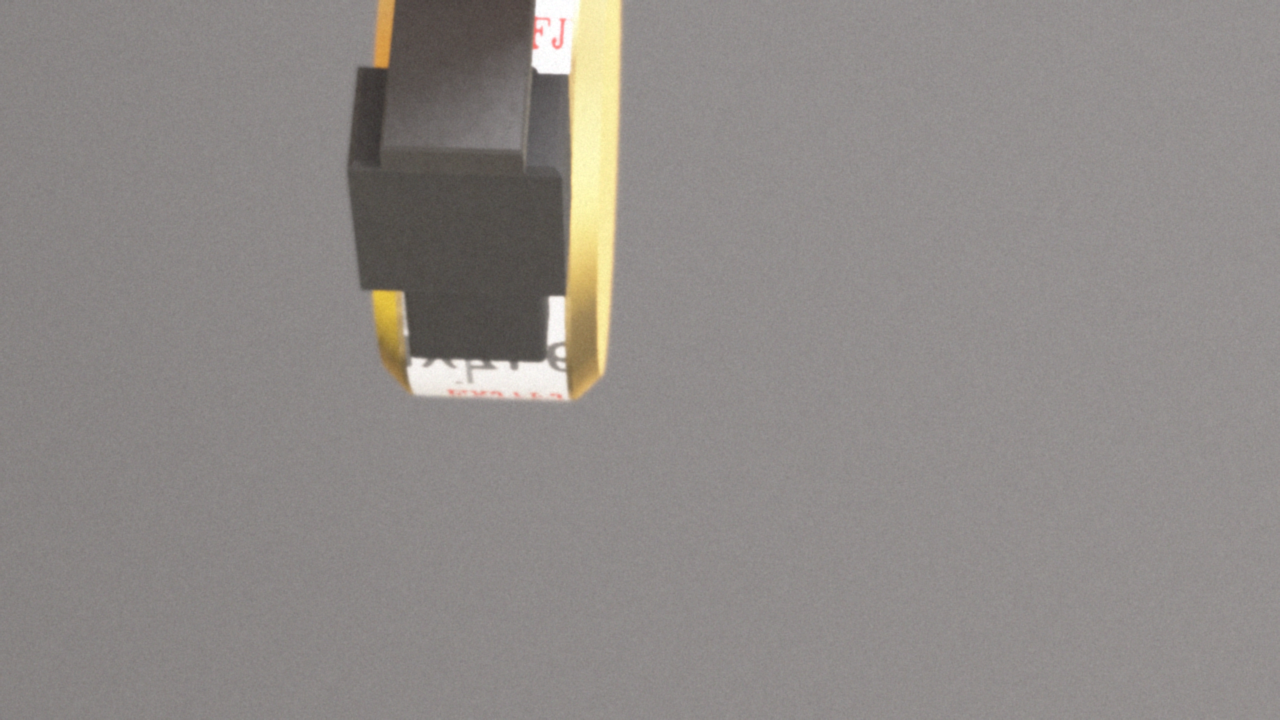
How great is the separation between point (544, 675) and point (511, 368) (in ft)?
0.912

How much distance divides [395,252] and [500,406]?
37.4 centimetres

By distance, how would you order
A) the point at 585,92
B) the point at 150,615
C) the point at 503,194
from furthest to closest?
the point at 150,615, the point at 585,92, the point at 503,194

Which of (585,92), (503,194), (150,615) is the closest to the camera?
(503,194)

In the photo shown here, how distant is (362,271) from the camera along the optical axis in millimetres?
514

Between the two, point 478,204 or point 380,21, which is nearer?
point 478,204

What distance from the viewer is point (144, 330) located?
89.5 cm

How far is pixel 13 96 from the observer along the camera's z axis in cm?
93.6

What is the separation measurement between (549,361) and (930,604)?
299 millimetres

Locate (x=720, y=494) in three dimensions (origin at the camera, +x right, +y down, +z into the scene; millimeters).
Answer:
(19, 32, 869)

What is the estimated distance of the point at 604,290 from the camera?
0.594 metres

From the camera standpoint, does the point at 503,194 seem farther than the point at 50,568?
No

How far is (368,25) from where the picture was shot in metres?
0.950

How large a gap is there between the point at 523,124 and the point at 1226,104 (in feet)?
1.567

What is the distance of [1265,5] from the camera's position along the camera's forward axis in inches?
37.58

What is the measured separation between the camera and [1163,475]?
2.862 feet

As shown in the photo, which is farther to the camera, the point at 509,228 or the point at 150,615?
the point at 150,615

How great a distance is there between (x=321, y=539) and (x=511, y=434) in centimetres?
5.3

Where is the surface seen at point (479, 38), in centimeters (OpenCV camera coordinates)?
(-2.2, -4.4, 49.7)

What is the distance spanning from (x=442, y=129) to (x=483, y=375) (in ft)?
0.305

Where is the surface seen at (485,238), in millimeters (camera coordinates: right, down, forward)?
(-22, -17, 506)

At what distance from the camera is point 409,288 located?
0.517 m

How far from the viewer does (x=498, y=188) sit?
0.496 metres
